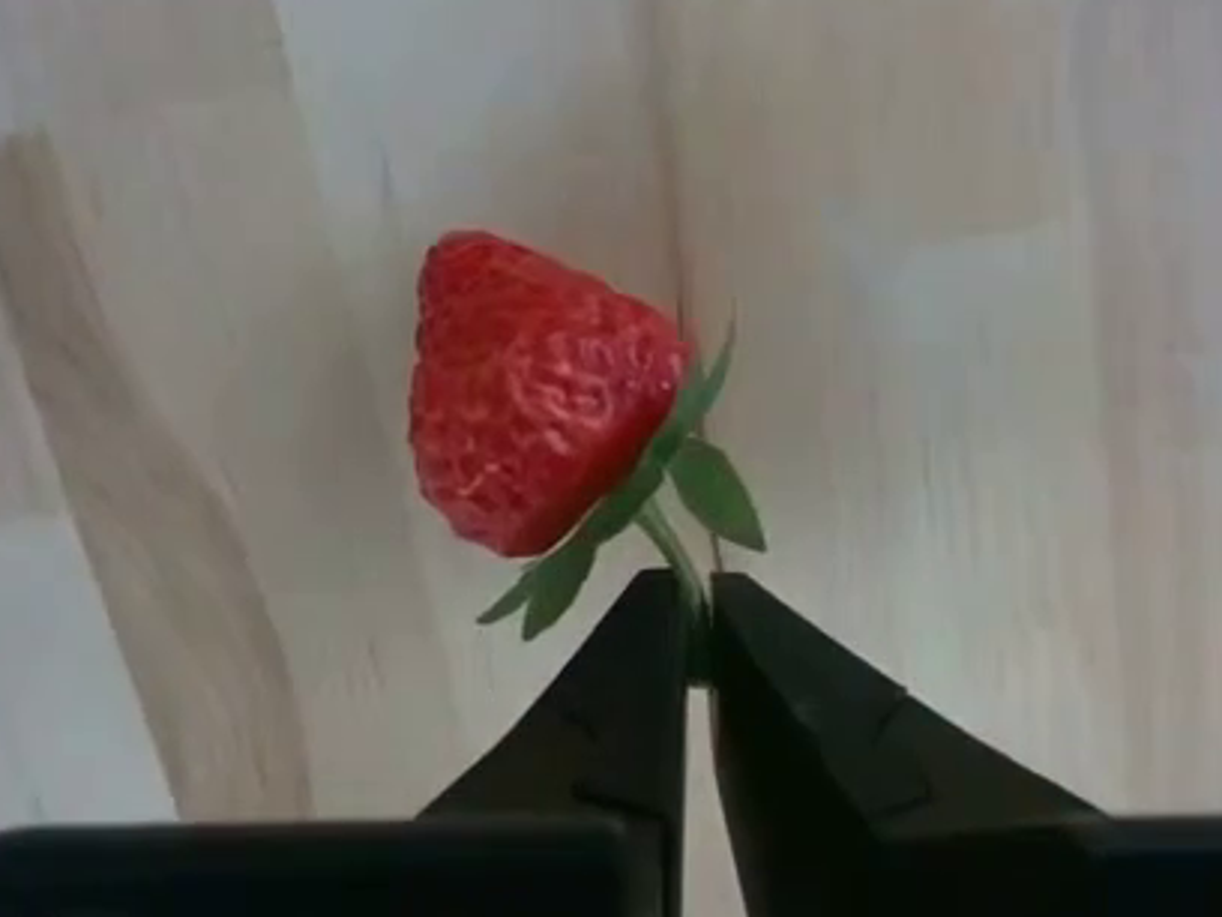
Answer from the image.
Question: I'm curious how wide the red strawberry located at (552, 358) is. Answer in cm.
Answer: I'd say 3 cm.

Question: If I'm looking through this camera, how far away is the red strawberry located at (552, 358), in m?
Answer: Estimated at 0.11 m.

